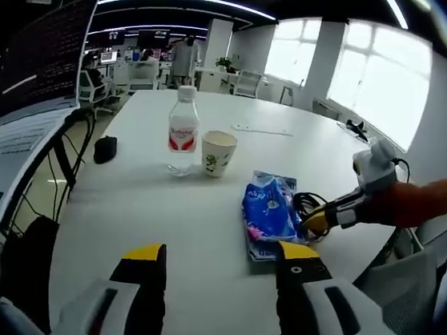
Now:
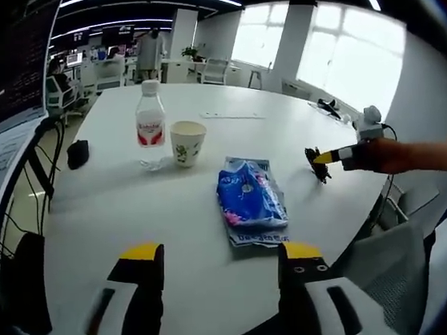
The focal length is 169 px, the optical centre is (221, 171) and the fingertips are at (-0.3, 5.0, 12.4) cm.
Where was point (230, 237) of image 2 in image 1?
[250, 251]
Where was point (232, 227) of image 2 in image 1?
[254, 241]
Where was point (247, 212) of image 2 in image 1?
[271, 229]
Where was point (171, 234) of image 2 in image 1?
[189, 240]
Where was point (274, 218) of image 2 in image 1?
[297, 237]
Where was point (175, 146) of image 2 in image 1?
[206, 154]
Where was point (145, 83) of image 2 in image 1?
[181, 89]
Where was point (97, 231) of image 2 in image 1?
[113, 226]
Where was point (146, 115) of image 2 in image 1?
[180, 120]
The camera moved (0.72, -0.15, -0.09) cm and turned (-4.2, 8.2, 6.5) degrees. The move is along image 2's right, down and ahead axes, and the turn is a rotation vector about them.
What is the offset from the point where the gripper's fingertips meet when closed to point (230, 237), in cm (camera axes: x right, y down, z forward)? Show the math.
Match in image 1: (250, 251)
Lens distortion: small
Without the rotation = (250, 251) rotated by (4.2, -8.2, -6.5) degrees = (233, 233)
Shift in y = 233 − 237 = -4 px, too small to triangulate
Estimated depth ≈ 23.3 cm
Right of the camera ≈ 1.3 cm
Down from the camera ≈ 9.6 cm
Offset = (right, down, depth) − fingertips = (1.3, 9.6, 23.3) − (-0.3, 5.0, 12.4) = (1.6, 4.6, 10.9) cm
Between the fingers? no
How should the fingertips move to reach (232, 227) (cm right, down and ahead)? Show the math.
Match in image 1: (254, 241)
Lens distortion: small
Without the rotation = (254, 241) rotated by (4.2, -8.2, -6.5) degrees = (236, 223)
Shift in x = 236 − 232 = 4 px, too small to triangulate
Estimated depth ≈ 24.0 cm
Right of the camera ≈ 1.6 cm
Down from the camera ≈ 8.2 cm
Offset = (right, down, depth) − fingertips = (1.6, 8.2, 24.0) − (-0.3, 5.0, 12.4) = (1.9, 3.2, 11.6) cm
Between the fingers? no
